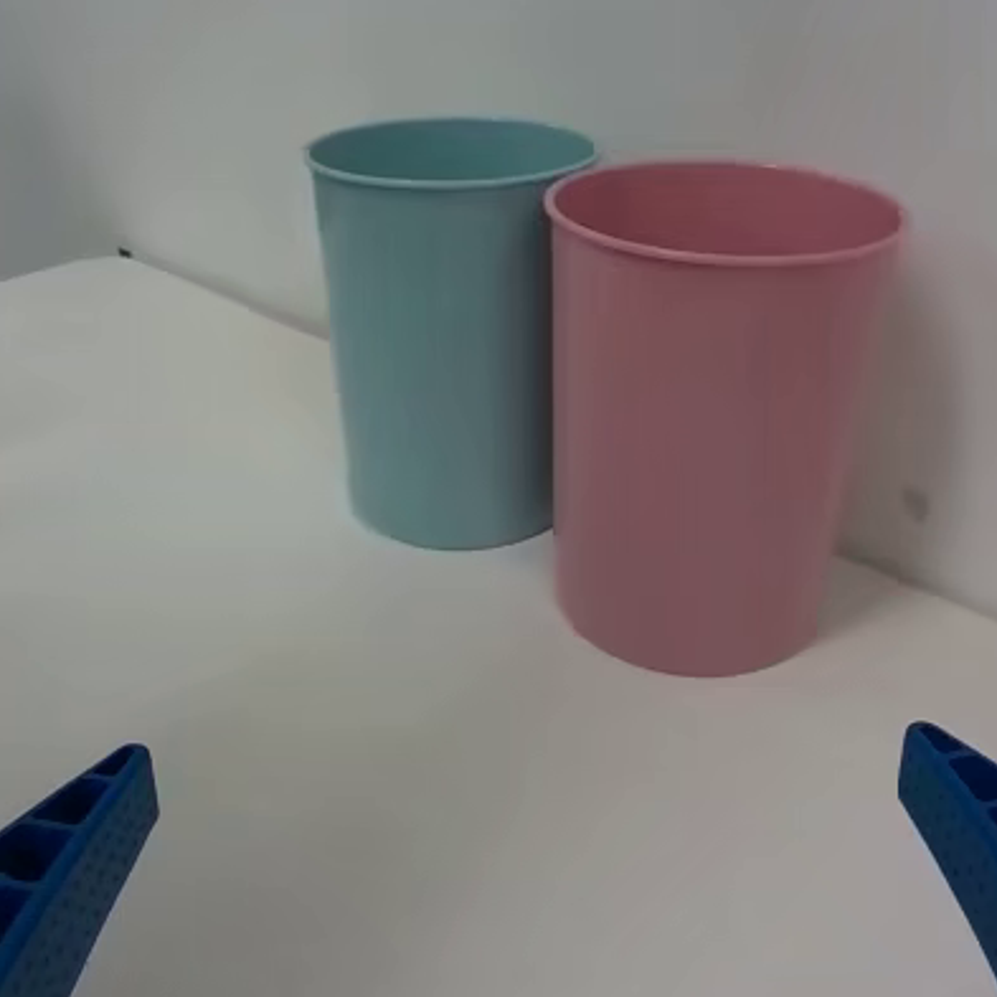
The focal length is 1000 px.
**Tell me the width of the pink bin at <709, 369> in the real world. [millimetres] No need to be exact.**
140 millimeters

**How much does the pink bin at <709, 369> measure along its longest side in millimetres? No need to be exact.**
264 millimeters

